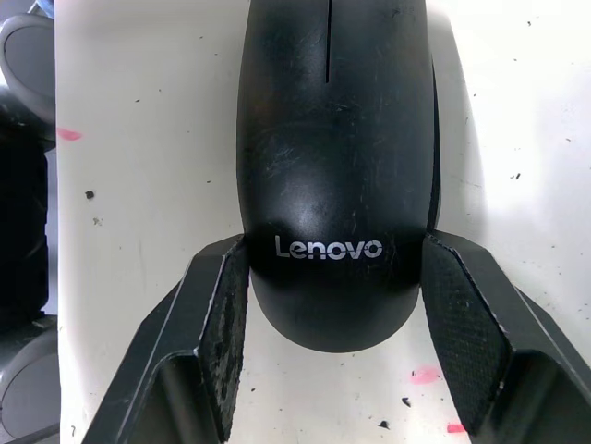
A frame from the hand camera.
Tell me the distance from the viewpoint to the mouse cover @ column 337, row 166. [meters]
Answer:
about 0.08 m
